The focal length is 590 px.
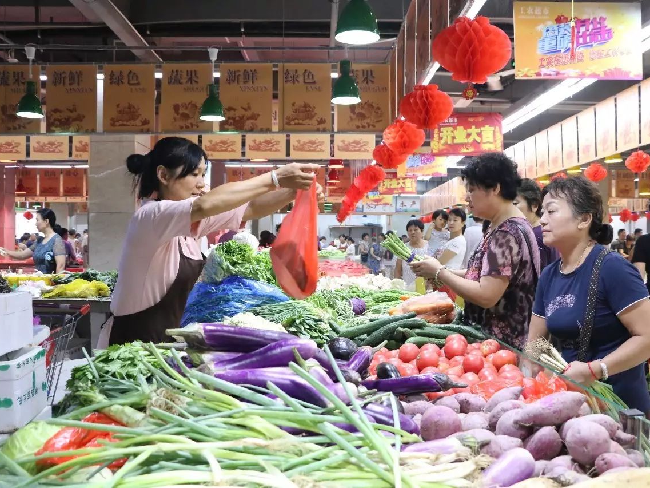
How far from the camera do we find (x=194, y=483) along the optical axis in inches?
47.4

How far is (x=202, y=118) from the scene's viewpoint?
820 centimetres

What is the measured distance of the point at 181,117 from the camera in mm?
8656

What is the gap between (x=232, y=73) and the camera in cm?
854

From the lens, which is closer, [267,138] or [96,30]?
[96,30]

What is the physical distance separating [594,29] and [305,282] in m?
5.25

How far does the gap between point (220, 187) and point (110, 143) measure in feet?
26.1

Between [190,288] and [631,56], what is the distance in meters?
5.70

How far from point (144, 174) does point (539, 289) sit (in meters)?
2.18

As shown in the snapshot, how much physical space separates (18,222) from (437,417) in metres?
37.9

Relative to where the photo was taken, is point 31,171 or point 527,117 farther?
point 31,171

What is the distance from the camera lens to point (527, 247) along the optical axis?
327 centimetres

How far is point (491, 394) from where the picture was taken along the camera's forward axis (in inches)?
80.4

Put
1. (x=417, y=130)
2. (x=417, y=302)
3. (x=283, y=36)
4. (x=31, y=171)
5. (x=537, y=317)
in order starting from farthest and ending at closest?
(x=31, y=171), (x=283, y=36), (x=417, y=130), (x=417, y=302), (x=537, y=317)

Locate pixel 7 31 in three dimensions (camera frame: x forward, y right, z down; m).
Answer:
(10.27, -5.42, -3.63)

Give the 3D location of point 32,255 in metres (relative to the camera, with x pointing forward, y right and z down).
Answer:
(10.94, -5.32, 0.21)

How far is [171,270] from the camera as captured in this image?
3148 mm

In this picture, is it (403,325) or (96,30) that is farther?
(96,30)

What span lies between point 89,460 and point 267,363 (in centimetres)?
69

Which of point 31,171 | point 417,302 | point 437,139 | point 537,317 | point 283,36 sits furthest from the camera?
point 31,171

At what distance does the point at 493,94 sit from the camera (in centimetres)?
1353

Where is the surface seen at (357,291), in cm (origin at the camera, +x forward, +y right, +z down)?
(652, 36, 52)

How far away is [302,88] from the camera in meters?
8.40
